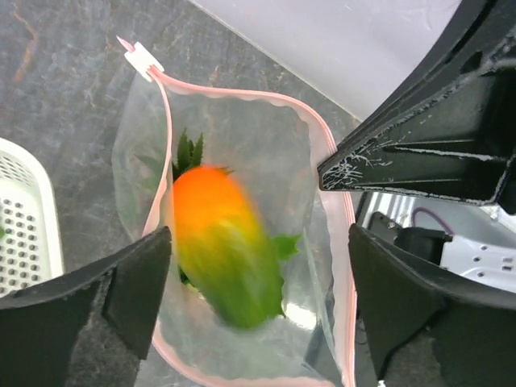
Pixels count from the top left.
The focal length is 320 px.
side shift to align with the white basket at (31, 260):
Left by 11in
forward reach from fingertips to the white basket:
4in
